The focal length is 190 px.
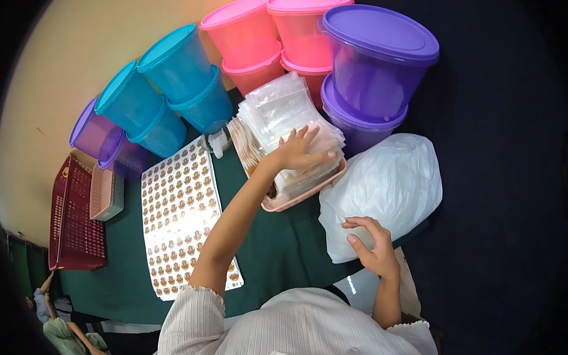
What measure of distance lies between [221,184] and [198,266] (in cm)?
33.6

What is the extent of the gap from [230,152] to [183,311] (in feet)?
1.615

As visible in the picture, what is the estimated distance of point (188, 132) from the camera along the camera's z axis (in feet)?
2.181

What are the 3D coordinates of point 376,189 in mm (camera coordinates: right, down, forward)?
(173, 23, 324)

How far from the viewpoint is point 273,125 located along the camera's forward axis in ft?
1.441

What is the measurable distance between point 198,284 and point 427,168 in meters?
0.486

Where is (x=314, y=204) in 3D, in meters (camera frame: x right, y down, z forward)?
(0.079, 0.070, 0.484)

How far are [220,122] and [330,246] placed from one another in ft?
1.720

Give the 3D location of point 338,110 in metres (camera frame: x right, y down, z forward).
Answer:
(0.113, -0.140, 0.367)

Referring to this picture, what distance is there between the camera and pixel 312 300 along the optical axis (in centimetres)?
29.1

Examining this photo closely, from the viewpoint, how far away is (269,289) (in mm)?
432

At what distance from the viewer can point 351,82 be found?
30.6 cm

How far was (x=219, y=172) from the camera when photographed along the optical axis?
0.574 metres

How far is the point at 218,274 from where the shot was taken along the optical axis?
0.244 m

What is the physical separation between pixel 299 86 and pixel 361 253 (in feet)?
1.237

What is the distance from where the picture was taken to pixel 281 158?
1.056 feet

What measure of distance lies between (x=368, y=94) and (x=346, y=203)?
0.220 meters

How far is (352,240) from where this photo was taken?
0.868 ft
